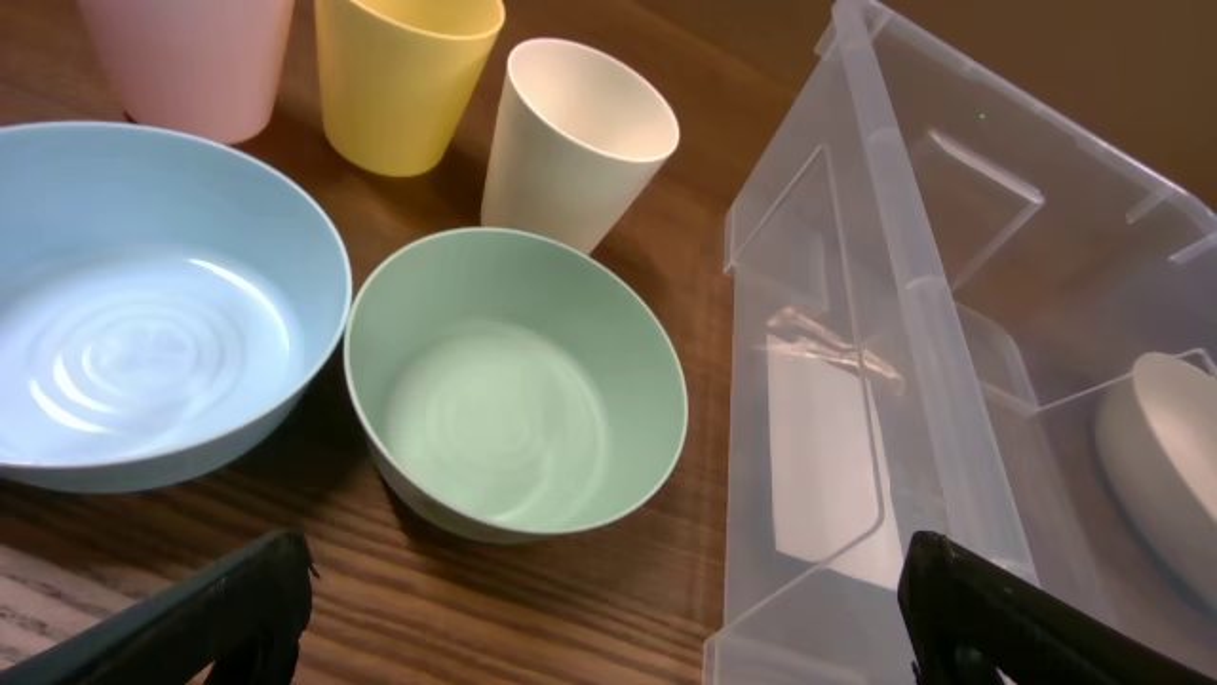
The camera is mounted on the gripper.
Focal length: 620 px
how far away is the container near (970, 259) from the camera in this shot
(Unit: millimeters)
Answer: approx. 416 millimeters
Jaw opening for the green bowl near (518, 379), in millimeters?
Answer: approx. 113 millimeters
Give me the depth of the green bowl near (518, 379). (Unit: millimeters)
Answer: approx. 253 millimeters
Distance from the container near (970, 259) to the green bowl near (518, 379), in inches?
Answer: approx. 13.1 inches
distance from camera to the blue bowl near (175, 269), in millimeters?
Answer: approx. 218 millimeters
